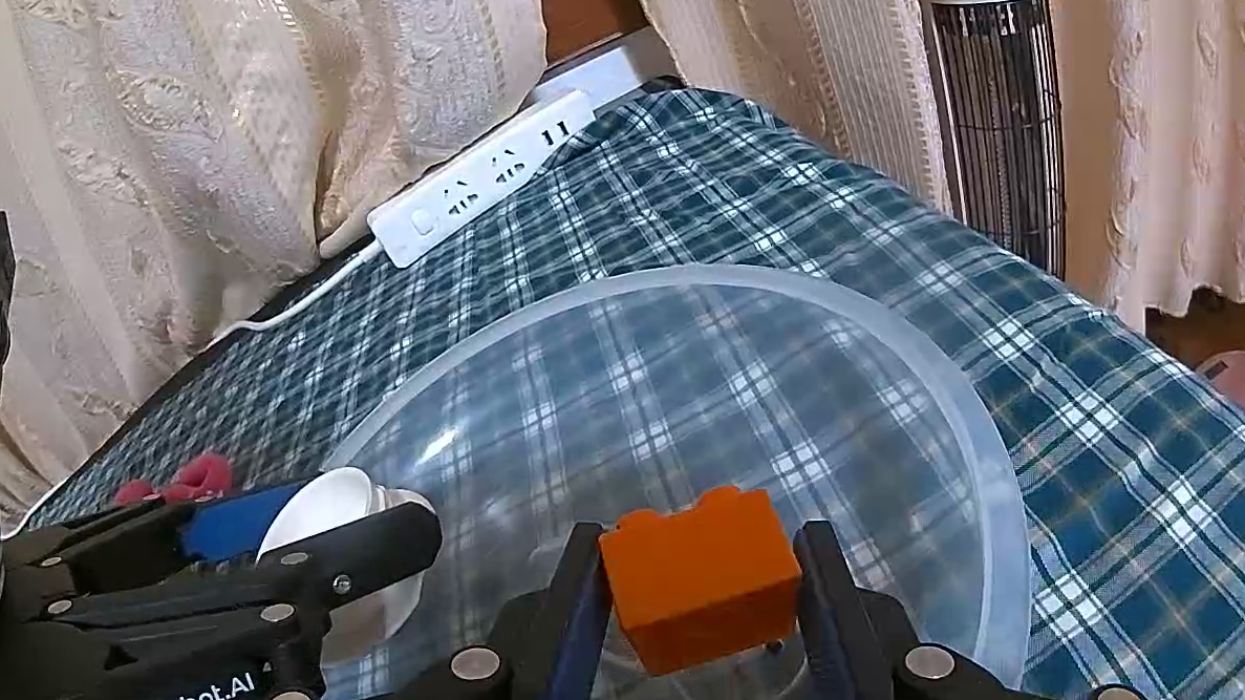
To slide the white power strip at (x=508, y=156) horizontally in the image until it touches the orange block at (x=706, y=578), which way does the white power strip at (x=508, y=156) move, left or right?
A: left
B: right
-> B
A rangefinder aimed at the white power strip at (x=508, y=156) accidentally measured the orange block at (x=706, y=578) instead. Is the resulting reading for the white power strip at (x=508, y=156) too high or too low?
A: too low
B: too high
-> A
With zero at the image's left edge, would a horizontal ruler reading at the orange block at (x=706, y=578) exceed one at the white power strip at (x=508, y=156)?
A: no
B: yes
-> B
